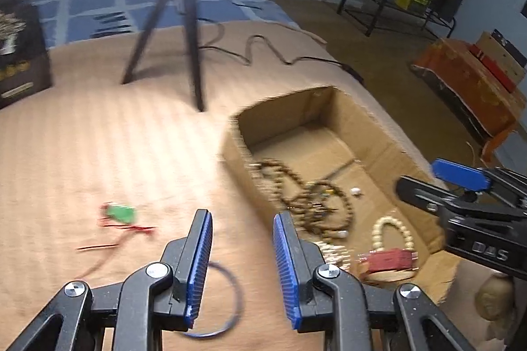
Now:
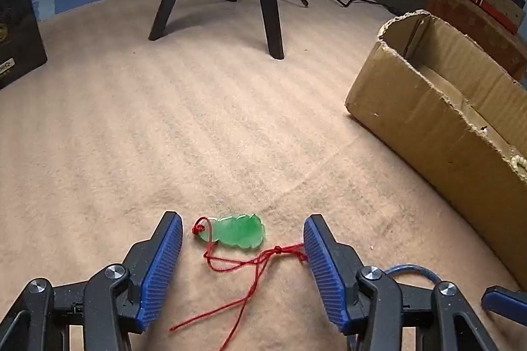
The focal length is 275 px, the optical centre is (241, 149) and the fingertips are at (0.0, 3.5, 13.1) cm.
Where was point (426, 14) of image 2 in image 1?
[328, 86]
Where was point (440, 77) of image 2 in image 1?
[335, 139]
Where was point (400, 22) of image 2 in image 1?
[279, 99]
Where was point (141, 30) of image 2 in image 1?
[115, 75]
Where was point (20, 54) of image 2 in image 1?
[35, 79]
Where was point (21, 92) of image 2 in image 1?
[32, 106]
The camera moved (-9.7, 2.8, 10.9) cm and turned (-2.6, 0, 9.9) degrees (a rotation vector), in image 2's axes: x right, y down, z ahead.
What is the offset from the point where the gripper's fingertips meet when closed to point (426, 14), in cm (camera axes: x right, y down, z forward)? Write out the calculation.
Same point in image 1: (328, 86)
Lens distortion: too large to triangulate
Depth ~ 20.3 cm
Right of the camera ~ 18.6 cm
Down from the camera ~ -13.5 cm
Offset = (right, down, depth) - fingertips = (18.6, -13.5, 20.3) - (0.0, 3.5, 13.1) = (18.6, -17.0, 7.2) cm
Would the fingertips close on that exact spot? no
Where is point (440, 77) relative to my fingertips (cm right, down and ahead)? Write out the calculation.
Same point in image 1: (335, 139)
Lens distortion: too large to triangulate
Depth ~ 23.4 cm
Right of the camera ~ 21.7 cm
Down from the camera ~ -7.8 cm
Offset = (right, down, depth) - fingertips = (21.7, -7.8, 23.4) - (0.0, 3.5, 13.1) = (21.7, -11.3, 10.3) cm
Would the fingertips close on that exact spot? no
